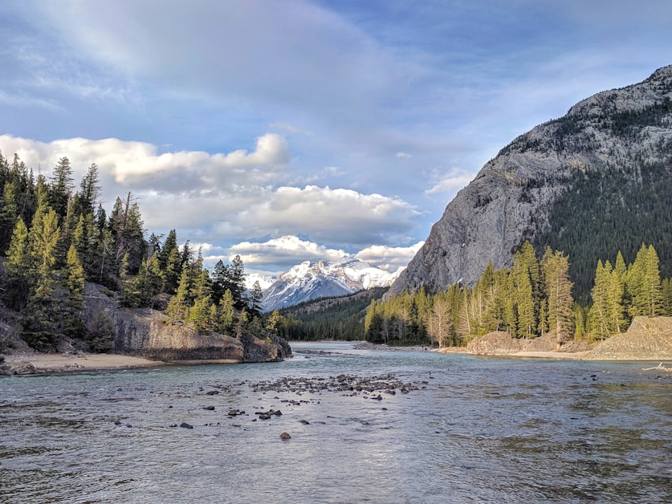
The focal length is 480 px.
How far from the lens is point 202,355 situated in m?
75.2

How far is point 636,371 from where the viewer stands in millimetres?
56659

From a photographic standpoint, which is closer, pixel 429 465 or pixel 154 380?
pixel 429 465

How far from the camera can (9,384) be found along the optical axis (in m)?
39.6

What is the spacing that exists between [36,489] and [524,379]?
1838 inches

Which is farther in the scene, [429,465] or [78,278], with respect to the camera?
[78,278]

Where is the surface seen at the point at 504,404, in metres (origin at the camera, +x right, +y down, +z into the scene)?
(11.23, 10.18, 32.46)

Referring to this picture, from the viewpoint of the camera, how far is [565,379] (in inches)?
1942

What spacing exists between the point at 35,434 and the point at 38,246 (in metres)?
61.9

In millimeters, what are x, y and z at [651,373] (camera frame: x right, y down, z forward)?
(33850, 13093, 52937)

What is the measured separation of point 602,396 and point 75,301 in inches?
2684

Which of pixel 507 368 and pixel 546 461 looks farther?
pixel 507 368

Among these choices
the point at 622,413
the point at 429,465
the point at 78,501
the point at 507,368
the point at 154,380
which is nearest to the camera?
the point at 78,501

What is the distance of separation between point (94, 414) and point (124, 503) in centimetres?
1630

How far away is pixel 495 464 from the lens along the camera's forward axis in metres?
17.7

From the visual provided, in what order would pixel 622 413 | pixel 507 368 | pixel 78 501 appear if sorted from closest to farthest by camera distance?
pixel 78 501
pixel 622 413
pixel 507 368

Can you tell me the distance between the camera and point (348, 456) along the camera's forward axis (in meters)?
18.7

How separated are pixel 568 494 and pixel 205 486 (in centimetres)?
1091

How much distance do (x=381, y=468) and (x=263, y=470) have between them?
4181 mm

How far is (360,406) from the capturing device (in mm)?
31792

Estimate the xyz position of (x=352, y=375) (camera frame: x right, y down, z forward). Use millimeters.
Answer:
(1774, 14148, 54541)

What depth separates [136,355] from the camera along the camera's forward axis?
231 feet

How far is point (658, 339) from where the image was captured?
79.0 meters
